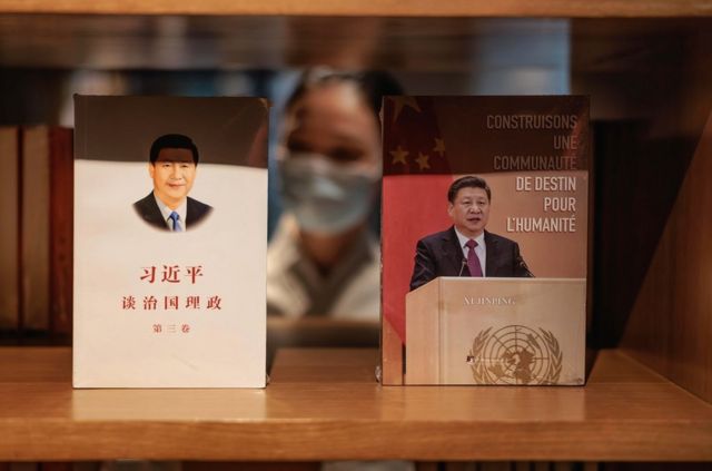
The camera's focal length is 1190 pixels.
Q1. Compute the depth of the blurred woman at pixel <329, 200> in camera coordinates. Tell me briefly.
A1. Depth: 5.7 feet.

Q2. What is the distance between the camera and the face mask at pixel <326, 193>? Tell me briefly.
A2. 5.7 feet.

